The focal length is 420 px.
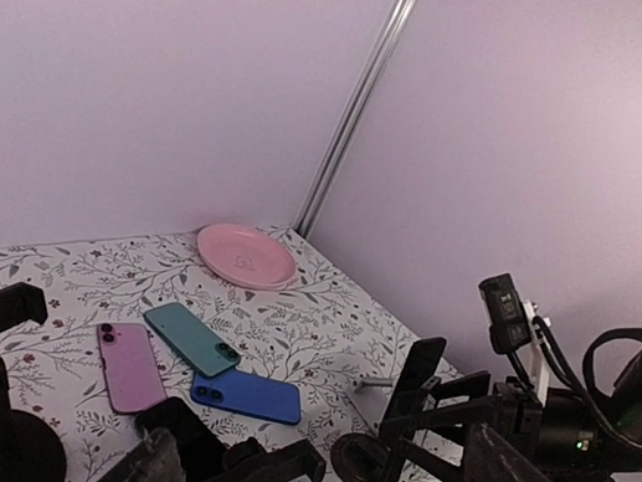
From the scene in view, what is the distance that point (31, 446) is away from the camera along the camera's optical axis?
31.7cm

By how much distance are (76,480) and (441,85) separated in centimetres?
87.9

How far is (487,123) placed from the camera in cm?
75.0

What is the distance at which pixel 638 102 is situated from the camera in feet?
1.835

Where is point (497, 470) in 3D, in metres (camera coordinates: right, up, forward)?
(0.037, -0.048, 0.074)

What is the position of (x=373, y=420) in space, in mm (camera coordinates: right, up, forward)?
(75, -259, 572)

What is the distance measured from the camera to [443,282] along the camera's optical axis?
0.835 metres

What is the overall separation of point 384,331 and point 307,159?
415mm

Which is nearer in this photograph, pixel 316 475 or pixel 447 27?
pixel 316 475

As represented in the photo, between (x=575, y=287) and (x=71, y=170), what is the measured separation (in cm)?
86.4

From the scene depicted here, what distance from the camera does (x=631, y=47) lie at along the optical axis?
0.551 meters

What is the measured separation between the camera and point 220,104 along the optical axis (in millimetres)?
698

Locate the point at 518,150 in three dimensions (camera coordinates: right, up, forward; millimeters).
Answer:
(366, 166, 717)

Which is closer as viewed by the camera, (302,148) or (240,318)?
(240,318)

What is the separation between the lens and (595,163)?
24.61 inches

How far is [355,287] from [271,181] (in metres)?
0.291

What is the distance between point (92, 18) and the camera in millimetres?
458

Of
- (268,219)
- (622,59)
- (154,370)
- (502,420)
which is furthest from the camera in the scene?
(268,219)

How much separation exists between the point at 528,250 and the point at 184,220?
2.145 feet

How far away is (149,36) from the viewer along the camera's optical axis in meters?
0.534

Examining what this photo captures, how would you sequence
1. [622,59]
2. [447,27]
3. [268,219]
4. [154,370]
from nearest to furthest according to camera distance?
1. [154,370]
2. [622,59]
3. [447,27]
4. [268,219]

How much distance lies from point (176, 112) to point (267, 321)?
374 mm
